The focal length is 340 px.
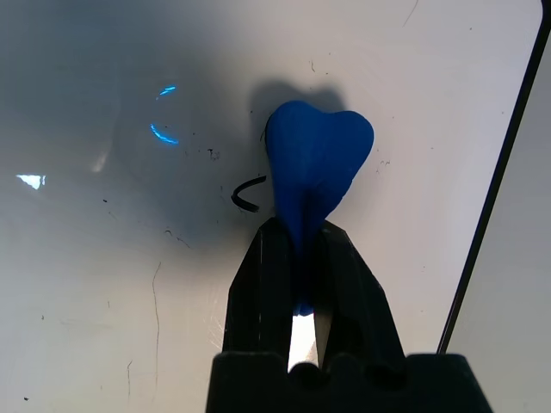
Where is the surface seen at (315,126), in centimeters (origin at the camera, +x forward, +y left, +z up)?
(10.5, -1.4, 2.5)

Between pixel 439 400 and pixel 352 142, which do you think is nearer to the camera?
pixel 439 400

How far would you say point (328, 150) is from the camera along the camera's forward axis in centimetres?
10.7

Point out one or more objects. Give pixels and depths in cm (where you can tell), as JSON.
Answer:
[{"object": "eraser", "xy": [318, 164], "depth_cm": 10.7}, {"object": "whiteboard", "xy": [130, 285]}]

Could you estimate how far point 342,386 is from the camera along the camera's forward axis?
2.21 inches

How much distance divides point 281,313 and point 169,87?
71 millimetres

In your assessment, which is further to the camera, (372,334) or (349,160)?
(349,160)

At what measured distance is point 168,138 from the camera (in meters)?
0.104

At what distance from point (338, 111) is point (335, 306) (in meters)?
0.070

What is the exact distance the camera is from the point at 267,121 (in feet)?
0.367

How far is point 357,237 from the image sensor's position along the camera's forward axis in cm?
13.6

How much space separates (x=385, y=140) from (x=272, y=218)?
0.175 ft

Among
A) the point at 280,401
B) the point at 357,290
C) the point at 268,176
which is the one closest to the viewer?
the point at 280,401

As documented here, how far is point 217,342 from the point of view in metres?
0.131

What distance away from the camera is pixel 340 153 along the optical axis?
0.108 m

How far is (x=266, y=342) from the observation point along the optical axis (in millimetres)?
70

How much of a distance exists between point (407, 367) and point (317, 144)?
0.219 feet

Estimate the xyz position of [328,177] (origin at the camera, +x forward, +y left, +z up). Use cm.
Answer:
(10.8, -1.8, 0.9)
